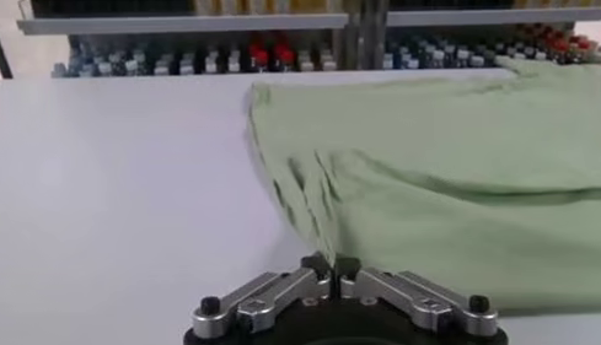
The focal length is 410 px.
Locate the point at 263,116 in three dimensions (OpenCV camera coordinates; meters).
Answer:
(-0.036, -0.055, 0.397)

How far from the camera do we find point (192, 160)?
33.4cm

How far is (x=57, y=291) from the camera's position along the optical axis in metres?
0.221

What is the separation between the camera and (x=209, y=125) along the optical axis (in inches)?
15.14

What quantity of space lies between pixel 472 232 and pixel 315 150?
142 millimetres

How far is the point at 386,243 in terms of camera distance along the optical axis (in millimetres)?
261

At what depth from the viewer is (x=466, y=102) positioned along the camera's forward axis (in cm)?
43.4

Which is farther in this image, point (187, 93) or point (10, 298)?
point (187, 93)

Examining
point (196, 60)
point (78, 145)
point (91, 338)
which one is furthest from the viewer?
point (196, 60)

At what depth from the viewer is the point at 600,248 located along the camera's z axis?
0.788 ft

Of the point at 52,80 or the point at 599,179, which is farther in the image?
the point at 52,80

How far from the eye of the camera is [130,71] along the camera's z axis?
3.812 feet

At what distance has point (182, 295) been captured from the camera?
0.219 m

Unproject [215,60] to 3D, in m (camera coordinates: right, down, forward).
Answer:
(-0.259, -0.341, 1.234)

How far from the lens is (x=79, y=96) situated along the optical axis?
1.446ft

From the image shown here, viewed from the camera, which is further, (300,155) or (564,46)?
(564,46)

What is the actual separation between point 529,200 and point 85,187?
0.322 metres

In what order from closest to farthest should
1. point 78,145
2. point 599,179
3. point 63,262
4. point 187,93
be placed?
point 63,262, point 599,179, point 78,145, point 187,93

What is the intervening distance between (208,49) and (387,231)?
1214mm

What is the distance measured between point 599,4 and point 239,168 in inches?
56.60

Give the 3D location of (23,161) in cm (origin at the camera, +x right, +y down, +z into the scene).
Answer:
(-22.6, -0.9, 33.1)

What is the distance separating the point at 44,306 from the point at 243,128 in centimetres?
21.6

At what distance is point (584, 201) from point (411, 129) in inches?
5.92
